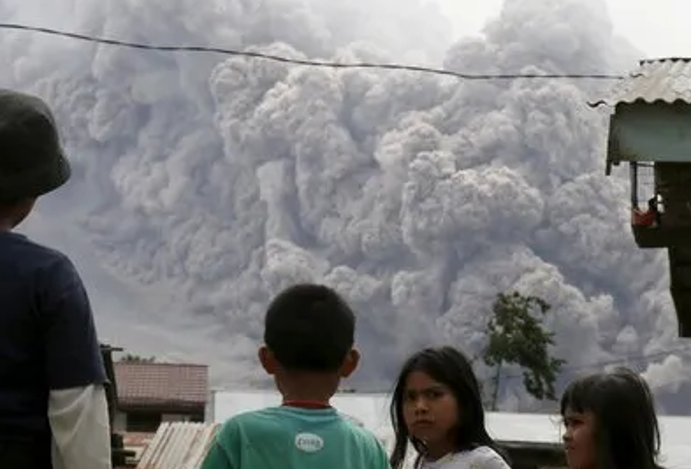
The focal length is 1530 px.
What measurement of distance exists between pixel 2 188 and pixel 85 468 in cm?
56

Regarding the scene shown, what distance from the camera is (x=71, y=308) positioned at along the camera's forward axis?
2833mm

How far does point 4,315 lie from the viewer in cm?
282

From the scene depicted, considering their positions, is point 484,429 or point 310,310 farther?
point 484,429

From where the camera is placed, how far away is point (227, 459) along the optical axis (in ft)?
9.58

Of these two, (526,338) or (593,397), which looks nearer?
(593,397)

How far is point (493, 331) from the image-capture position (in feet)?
187

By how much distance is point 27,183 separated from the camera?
2.93 meters

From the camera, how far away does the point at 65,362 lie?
2791 millimetres

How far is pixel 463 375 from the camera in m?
3.88

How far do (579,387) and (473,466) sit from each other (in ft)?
1.08

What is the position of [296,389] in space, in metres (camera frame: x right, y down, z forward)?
(-0.10, 0.30, 2.99)

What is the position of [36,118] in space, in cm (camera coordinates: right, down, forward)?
(-60, -23, 296)

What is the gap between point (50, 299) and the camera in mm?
2830

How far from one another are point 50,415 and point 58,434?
0.04 m

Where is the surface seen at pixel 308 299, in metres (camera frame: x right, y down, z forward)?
(-0.07, 0.13, 3.00)

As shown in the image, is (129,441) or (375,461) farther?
(129,441)

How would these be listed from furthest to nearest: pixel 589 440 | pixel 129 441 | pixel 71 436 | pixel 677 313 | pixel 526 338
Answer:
pixel 526 338
pixel 129 441
pixel 677 313
pixel 589 440
pixel 71 436

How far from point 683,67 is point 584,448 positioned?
181 inches

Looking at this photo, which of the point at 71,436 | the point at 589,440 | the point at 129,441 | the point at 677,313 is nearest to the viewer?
the point at 71,436

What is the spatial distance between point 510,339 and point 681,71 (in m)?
48.3

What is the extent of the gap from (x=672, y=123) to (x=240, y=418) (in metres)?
3.46

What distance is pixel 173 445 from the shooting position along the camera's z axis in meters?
17.1
